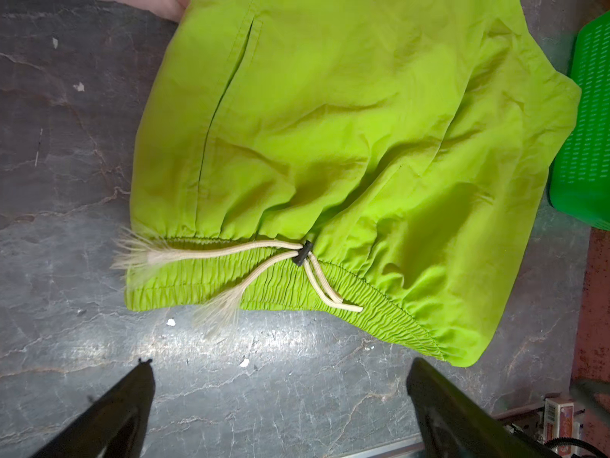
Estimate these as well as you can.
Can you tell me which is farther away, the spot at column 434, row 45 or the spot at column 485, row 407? I'd go with the spot at column 485, row 407.
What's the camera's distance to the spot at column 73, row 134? Maybe 172 millimetres.
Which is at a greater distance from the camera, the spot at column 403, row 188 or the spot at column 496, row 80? The spot at column 496, row 80 is more distant.
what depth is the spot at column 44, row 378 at That's 172 millimetres.
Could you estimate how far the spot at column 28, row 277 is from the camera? I'd say 164 millimetres.
